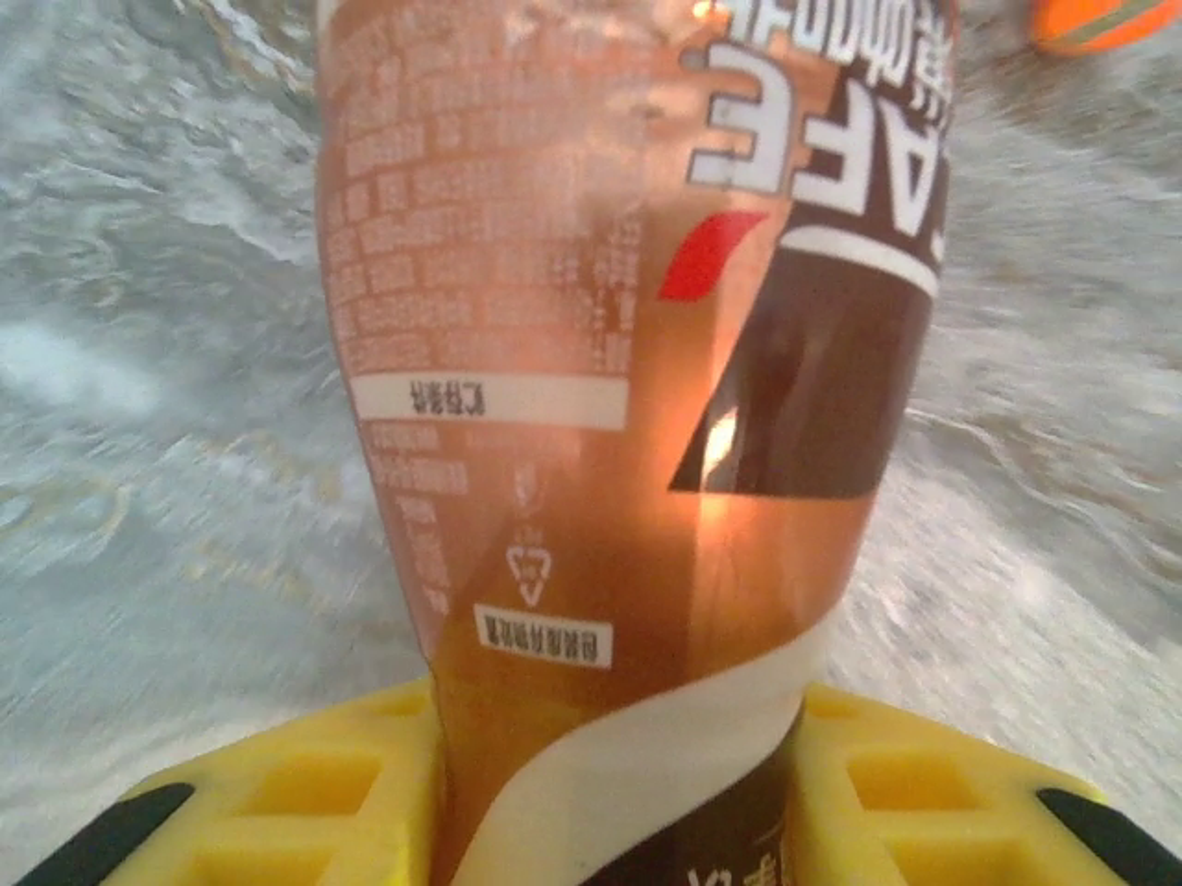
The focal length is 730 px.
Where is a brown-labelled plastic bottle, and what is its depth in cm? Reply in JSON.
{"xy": [628, 370], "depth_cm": 5.3}
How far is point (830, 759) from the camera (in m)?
0.07
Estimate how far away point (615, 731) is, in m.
0.06
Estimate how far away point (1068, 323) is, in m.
0.17
